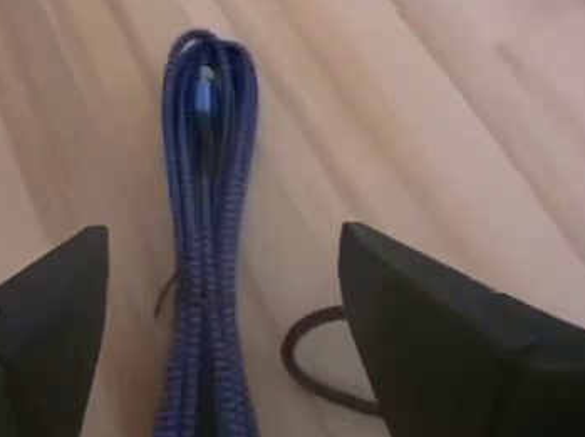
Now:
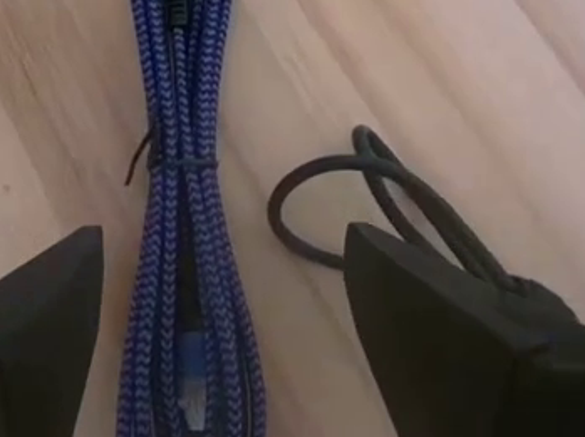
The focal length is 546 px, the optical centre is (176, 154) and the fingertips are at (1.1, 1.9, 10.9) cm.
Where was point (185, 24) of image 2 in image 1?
[211, 171]
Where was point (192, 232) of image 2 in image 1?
[214, 371]
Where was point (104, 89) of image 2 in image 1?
[138, 229]
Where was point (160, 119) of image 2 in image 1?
[186, 258]
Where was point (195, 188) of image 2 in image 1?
[216, 327]
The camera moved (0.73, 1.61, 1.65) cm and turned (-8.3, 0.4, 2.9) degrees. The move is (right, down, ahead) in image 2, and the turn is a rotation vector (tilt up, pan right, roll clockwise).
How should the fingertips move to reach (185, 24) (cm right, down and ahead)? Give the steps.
Match in image 1: (211, 171)
Lens distortion: small
With the camera's turn undone = (211, 171) rotated by (8.3, -0.4, -2.9) degrees = (206, 90)
Parallax in y = 90 - 24 = 66 px
Pixels from centre = 90 - 154 = -64 px
Depth = (focal length * move down - pixels from centre * move ahead) / parallax = (546 * 1.61 - (-64) * 1.65) / 66 = (879.06 - (-105.6)) / 66 = 984.66 / 66 = 14.9 cm
Right of the camera = (x - centre x) * depth / focal length = (185 - 176) * 14.9 / 546 = 0.2 cm
Down from the camera = (y - centre y) * depth / focal length = (24 - 154) * 14.9 / 546 = -3.5 cm
Offset = (right, down, depth) - fingertips = (0.2, -3.5, 14.9) - (1.1, 1.9, 10.9) = (-0.9, -5.4, 4.0) cm
Is that point where the fingertips would close? no
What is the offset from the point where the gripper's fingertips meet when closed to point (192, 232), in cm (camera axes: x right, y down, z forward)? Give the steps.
Match in image 1: (214, 371)
Lens distortion: small
With the camera's turn undone = (214, 371) rotated by (8.3, -0.4, -2.9) degrees = (217, 282)
Parallax in y = 282 - 232 = 50 px
Pixels from centre = 282 - 154 = 128 px
Depth = (focal length * move down - pixels from centre * move ahead) / parallax = (546 * 1.61 - 128 * 1.65) / 50 = (879.06 - 211.2) / 50 = 667.86 / 50 = 13.4 cm
Right of the camera = (x - centre x) * depth / focal length = (192 - 176) * 13.4 / 546 = 0.4 cm
Down from the camera = (y - centre y) * depth / focal length = (232 - 154) * 13.4 / 546 = 1.9 cm
Offset = (right, down, depth) - fingertips = (0.4, 1.9, 13.4) - (1.1, 1.9, 10.9) = (-0.7, 0.0, 2.5) cm
Is that point where the fingertips would close? no
